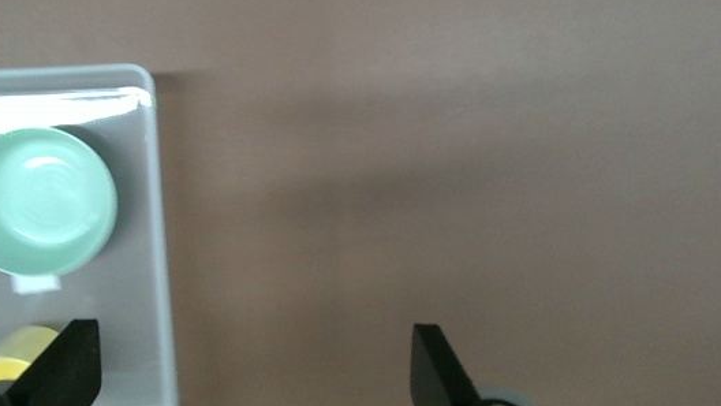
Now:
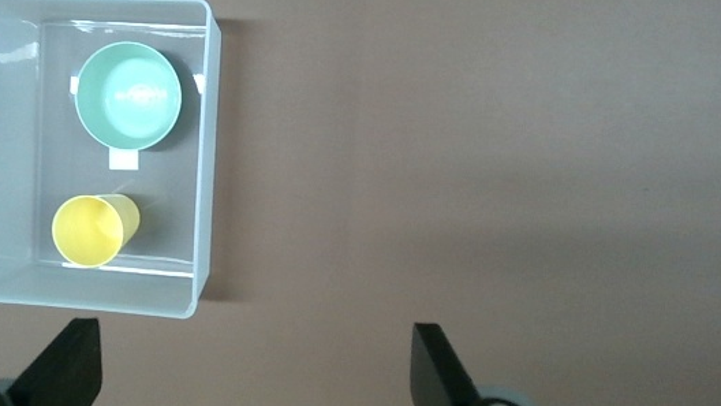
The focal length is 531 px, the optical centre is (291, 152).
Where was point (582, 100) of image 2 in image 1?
[577, 124]
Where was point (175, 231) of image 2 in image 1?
[128, 362]
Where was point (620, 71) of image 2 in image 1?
[611, 88]
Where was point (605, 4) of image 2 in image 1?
[590, 16]
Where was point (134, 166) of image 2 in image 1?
[55, 285]
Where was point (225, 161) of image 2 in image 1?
[181, 259]
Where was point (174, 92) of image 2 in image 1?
[100, 182]
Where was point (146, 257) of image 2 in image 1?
hidden
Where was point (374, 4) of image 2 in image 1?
[344, 38]
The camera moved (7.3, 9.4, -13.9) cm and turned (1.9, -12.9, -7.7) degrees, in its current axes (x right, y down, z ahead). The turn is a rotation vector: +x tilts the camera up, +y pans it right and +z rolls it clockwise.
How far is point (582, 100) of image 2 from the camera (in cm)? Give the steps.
In image 1: (577, 124)
Lens distortion: small
With the camera's turn undone = (577, 124) rotated by (-1.9, 12.9, 7.7) degrees = (756, 192)
Disparity in x = 756 - 582 = 174 px
Pixels from centre = 756 - 291 = 465 px
Depth = (focal length * move right - pixels from centre * move ahead) / disparity = (531 * 7.3 - 465 * (-13.9)) / 174 = (3876.3 - (-6463.5)) / 174 = 10339.8 / 174 = 59.4 cm
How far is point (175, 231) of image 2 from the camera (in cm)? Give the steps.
In image 1: (128, 362)
Lens distortion: small
With the camera's turn undone = (128, 362) rotated by (-1.9, 12.9, 7.7) degrees = (224, 357)
Disparity in y = 357 - 231 = 126 px
Pixels from centre = 357 - 152 = 205 px
Depth = (focal length * move down - pixels from centre * move ahead) / disparity = (531 * 9.4 - 205 * (-13.9)) / 126 = (4991.4 - (-2849.5)) / 126 = 7840.9 / 126 = 62.2 cm
